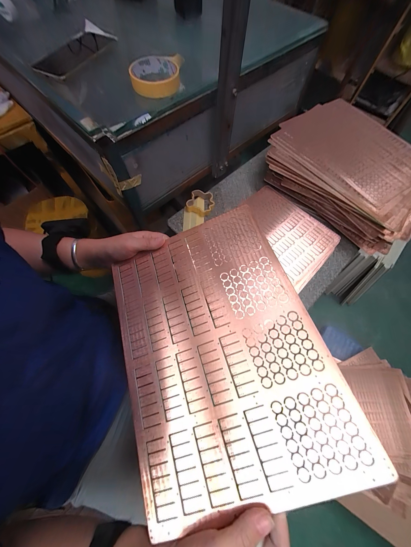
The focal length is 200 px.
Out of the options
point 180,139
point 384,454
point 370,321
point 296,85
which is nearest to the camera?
point 384,454

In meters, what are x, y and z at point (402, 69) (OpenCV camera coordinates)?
(1.182, -1.227, 1.174)

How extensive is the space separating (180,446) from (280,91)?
0.78m

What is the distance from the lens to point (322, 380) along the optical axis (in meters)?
0.21

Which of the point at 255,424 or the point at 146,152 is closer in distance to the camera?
the point at 255,424

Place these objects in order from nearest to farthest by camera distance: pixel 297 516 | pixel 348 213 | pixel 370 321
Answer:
pixel 348 213 → pixel 370 321 → pixel 297 516

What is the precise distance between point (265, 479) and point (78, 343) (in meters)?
0.28

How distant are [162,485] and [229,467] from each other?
76 mm

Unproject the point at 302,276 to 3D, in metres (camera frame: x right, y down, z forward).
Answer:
(0.222, 0.006, 0.450)

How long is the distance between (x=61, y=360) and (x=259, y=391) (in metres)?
0.24

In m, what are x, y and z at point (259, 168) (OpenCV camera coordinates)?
(0.172, -0.333, 0.621)

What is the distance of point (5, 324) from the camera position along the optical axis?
0.639ft

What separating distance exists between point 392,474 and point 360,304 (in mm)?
980

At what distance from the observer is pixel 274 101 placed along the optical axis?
52.6cm

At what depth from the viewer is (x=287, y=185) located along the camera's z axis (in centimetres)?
52.7

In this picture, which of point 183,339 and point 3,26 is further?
point 3,26

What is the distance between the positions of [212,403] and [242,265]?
17.3 cm

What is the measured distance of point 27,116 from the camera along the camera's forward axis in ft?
1.98

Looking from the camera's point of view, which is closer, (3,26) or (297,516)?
(3,26)

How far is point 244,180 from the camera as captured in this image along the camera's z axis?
1.972ft

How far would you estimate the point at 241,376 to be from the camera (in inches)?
8.90

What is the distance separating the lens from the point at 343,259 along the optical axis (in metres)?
0.50

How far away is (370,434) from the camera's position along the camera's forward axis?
7.20 inches
